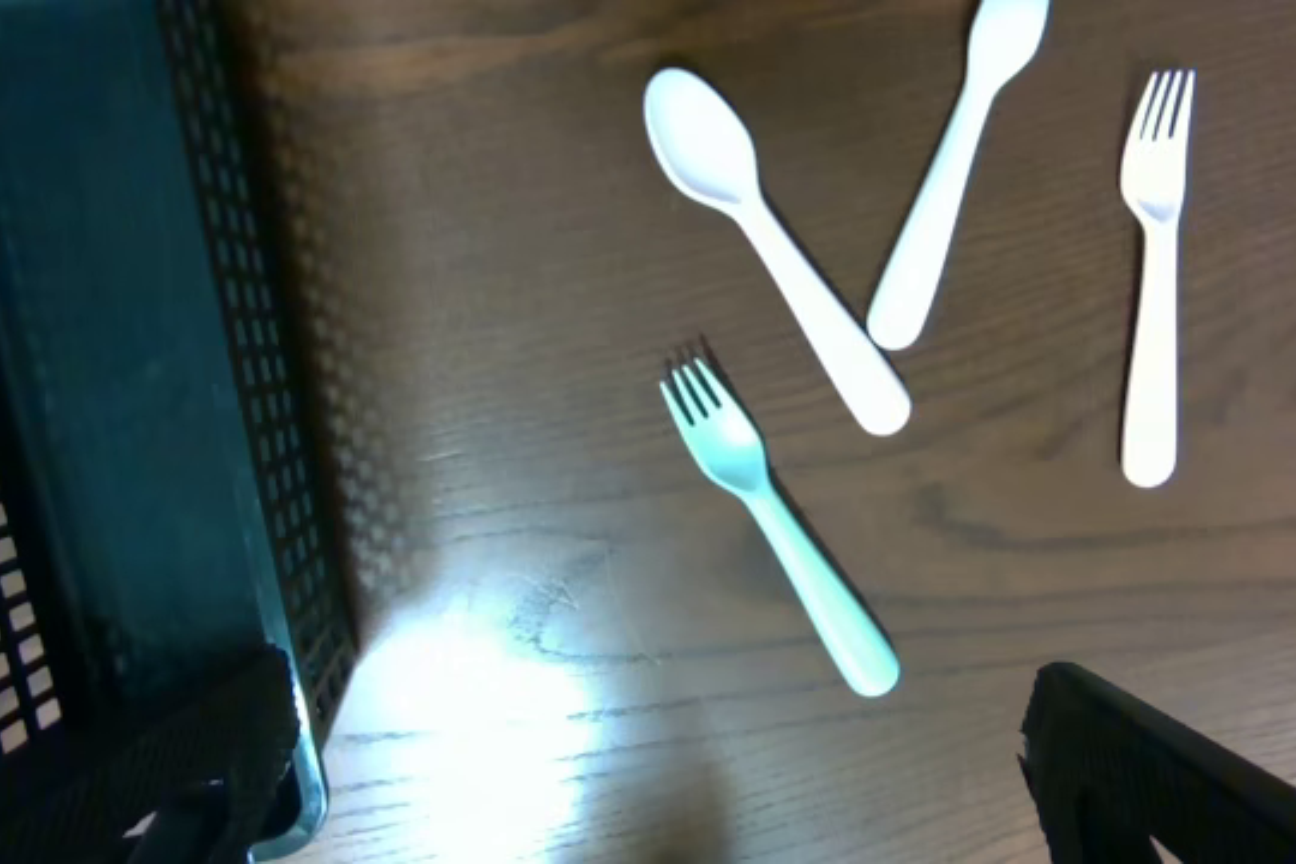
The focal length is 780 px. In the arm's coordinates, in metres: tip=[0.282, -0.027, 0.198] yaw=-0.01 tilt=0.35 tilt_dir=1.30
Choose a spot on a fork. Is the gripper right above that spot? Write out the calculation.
Fork: at (721, 435)
Where the gripper would land: (605, 467)
Offset right in the image ≈ 0.044 m
Offset up in the image ≈ 0.012 m
Image right, in the arm's axes = (cos(yaw), sin(yaw)) = (cos(-0.01), sin(-0.01)) = (1.000, -0.010)
Image up, in the arm's axes = (-sin(yaw), cos(yaw)) = (0.010, 1.000)
Move = offset right × image right + offset up × image up = 0.044 × (1.000, -0.010) + 0.012 × (0.010, 1.000) = (0.044, 0.012) m
Target = tip + move = (0.282, -0.027) + (0.044, 0.012) = (0.326, -0.015) m
Length of the move = √(0.044² + 0.012²) = 0.046 m
Lined up (within 0.02 m)? 0.046 ≥ 0.02, so no
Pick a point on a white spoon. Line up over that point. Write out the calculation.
White spoon: at (699, 140)
Where the gripper would land: (605, 467)
Offset right in the image ≈ 0.034 m
Offset up in the image ≈ 0.121 m
Image right, in the arm's axes = (cos(yaw), sin(yaw)) = (cos(-0.01), sin(-0.01)) = (1.000, -0.010)
Image up, in the arm's axes = (-sin(yaw), cos(yaw)) = (0.010, 1.000)
Move = offset right × image right + offset up × image up = 0.034 × (1.000, -0.010) + 0.121 × (0.010, 1.000) = (0.035, 0.121) m
Target = tip + move = (0.282, -0.027) + (0.035, 0.121) = (0.317, 0.094) m
Length of the move = √(0.035² + 0.121²) = 0.126 m
Lined up to begin with (within 0.02 m)? 0.126 ≥ 0.02, so no
